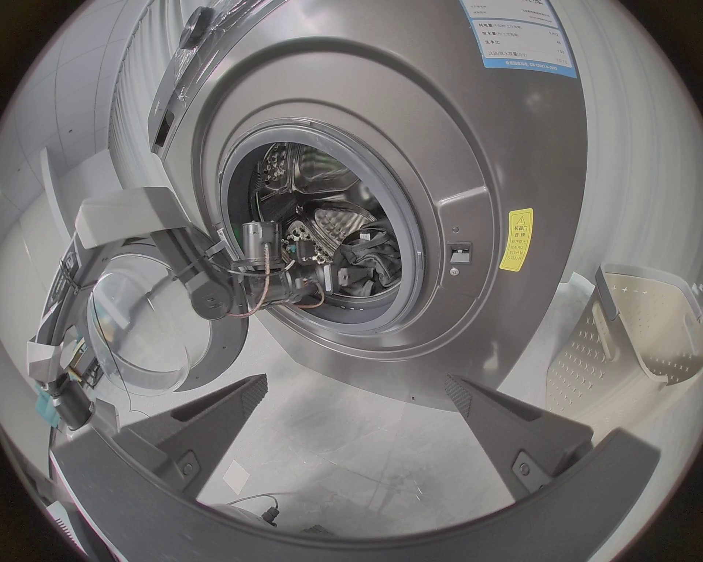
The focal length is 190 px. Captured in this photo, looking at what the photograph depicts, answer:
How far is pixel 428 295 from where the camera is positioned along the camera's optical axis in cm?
19.8

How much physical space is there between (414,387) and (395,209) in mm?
368

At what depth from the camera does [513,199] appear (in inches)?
3.98

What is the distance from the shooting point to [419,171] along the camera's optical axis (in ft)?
0.422

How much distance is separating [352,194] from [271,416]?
0.723m

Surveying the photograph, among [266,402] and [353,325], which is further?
[266,402]

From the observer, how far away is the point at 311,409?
510 millimetres

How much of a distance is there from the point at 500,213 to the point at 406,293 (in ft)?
0.405

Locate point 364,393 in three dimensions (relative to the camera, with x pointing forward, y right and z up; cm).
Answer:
(51.3, 3.9, -33.5)

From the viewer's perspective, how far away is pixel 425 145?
4.43 inches

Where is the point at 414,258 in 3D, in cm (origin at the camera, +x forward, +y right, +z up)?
(17.5, 6.0, 2.1)

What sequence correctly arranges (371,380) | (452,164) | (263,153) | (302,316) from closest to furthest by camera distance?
(452,164)
(263,153)
(302,316)
(371,380)

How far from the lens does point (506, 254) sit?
126mm

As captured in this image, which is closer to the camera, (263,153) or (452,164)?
(452,164)

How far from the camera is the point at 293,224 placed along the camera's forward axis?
56.9 cm

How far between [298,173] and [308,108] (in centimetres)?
42.4

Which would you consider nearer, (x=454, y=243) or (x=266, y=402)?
(x=454, y=243)

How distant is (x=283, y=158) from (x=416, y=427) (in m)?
0.791

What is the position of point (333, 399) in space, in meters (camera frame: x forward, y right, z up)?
(0.522, -0.054, -0.365)

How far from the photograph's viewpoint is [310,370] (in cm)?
62.9

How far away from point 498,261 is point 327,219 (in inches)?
19.83

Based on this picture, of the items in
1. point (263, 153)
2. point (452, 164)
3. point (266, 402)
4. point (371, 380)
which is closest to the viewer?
point (452, 164)

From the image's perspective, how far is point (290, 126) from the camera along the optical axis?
13.7 centimetres
